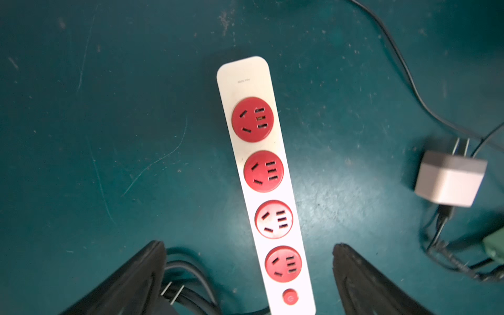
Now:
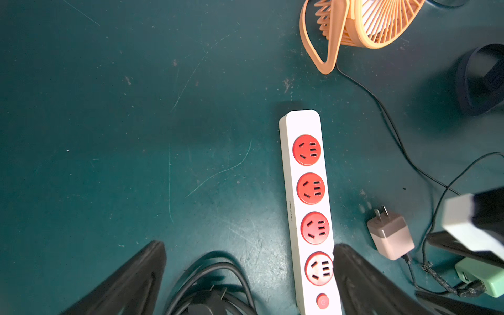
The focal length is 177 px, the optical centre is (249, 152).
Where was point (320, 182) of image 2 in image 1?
[275, 162]
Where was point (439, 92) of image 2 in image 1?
out of view
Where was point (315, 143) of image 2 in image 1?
[263, 108]
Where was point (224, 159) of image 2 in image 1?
[156, 146]
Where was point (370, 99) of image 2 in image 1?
[361, 18]
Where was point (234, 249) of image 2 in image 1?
[189, 244]
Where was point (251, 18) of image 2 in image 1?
out of view
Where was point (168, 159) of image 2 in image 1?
[90, 155]
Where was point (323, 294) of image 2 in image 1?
[290, 290]
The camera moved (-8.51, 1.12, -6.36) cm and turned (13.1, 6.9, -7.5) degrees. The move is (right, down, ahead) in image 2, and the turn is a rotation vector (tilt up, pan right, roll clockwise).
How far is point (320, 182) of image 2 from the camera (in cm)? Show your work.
In image 1: (275, 162)
Lens distortion: small
With the camera's turn undone = (275, 162) rotated by (-13.1, -6.9, 7.5) degrees = (250, 206)
Parallax in x = 250 − 320 = -70 px
Pixels from centre = 250 − 249 = 1 px
Depth = (focal length × move right − pixels from centre × move ahead) ÷ parallax = (177 × (-8.51) − 1 × (-6.36)) ÷ (-70) = (-1506.27 − (-6.36)) ÷ (-70) = -1499.91 ÷ (-70) = 21.4 cm
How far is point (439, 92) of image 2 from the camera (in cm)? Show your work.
In image 1: out of view, so can't triangulate
Estimated depth ≈ 28.1 cm
